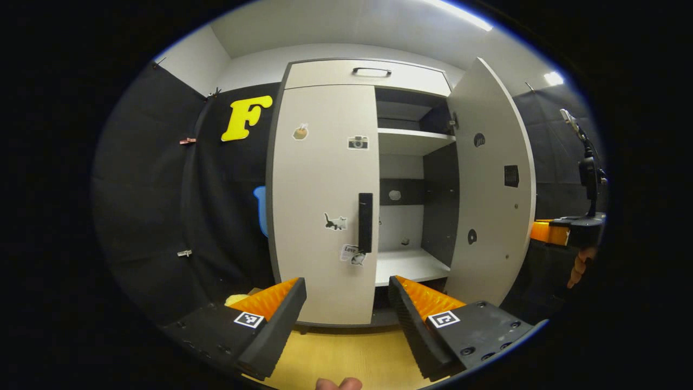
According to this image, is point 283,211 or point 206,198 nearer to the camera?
point 283,211

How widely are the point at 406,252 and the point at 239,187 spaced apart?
0.85 meters

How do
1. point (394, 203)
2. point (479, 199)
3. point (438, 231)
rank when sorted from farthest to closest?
point (394, 203), point (438, 231), point (479, 199)

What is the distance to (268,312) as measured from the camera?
0.262 feet

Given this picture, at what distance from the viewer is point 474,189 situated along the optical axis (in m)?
0.34

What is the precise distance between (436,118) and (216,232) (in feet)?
3.90

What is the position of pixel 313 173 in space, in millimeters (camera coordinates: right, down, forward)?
(-74, -63, 389)

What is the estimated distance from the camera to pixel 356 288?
1.325ft

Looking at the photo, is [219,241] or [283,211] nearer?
[283,211]

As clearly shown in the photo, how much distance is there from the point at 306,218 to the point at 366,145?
0.782 ft

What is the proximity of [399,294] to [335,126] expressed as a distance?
399 millimetres

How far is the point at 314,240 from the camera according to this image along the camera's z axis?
1.300 ft

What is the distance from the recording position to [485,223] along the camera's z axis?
0.30 m

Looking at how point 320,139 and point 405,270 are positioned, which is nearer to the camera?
point 320,139

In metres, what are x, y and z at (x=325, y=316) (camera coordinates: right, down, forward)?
(-0.060, 0.410, 0.412)

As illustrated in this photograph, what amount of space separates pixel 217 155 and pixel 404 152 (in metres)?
0.93

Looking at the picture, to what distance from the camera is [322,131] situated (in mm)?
385

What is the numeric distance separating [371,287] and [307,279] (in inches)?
6.74

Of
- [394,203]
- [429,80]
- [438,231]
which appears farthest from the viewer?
[394,203]

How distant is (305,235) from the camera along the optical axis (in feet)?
1.30

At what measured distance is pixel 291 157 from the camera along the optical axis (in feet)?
1.27

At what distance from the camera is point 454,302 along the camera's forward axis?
7.9 centimetres

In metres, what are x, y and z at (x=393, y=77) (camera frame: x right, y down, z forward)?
(0.142, -0.403, 0.381)
